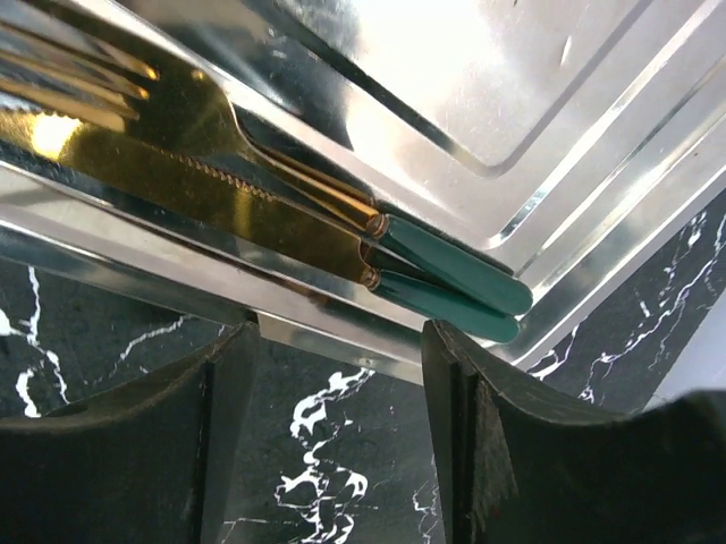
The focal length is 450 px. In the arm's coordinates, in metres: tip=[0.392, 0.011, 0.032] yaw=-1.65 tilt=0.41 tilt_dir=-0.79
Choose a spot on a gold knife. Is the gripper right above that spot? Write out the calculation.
Gold knife: pixel (261, 221)
Spot straight below the gripper: (328, 299)
Gap right in the picture ≈ -0.021 m
Gap up in the picture ≈ 0.034 m
Picture right, in the arm's axes = (cos(yaw), sin(yaw)) = (cos(-1.65), sin(-1.65)) = (-0.079, -0.997)
Picture up, in the arm's axes = (-sin(yaw), cos(yaw)) = (0.997, -0.079)
Move = gap right × picture right + gap up × picture up = -0.021 × (-0.079, -0.997) + 0.034 × (0.997, -0.079) = (0.036, 0.018) m
New position = tip + move = (0.392, 0.011) + (0.036, 0.018) = (0.428, 0.029) m
Length of the move = √(0.036² + 0.018²) = 0.040 m
Lined up (within 0.02 m)? 0.040 ≥ 0.02, so no
